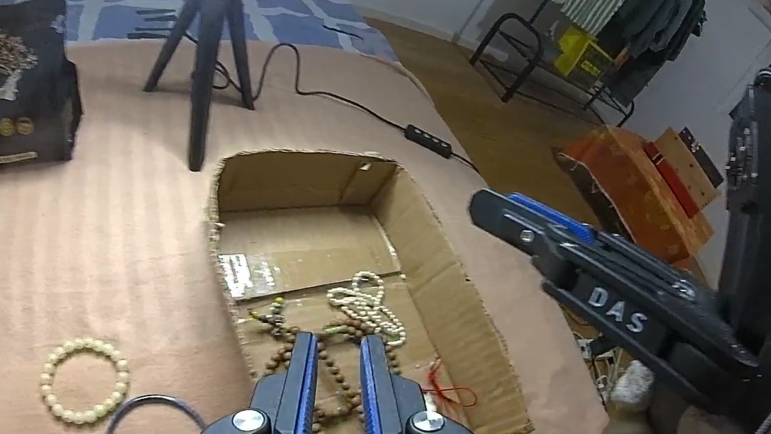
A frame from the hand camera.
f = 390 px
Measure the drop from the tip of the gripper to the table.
13.7 centimeters
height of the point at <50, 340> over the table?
0.0 centimeters
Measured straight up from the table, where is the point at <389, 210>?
2.8 centimeters
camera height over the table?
25.4 centimeters
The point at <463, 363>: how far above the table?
2.4 centimeters
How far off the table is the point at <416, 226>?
4.5 centimeters
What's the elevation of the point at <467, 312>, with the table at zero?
4.9 centimeters
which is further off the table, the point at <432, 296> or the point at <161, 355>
the point at <432, 296>
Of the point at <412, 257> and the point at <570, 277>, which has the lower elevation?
the point at <412, 257>
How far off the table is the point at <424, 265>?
3.3 centimeters
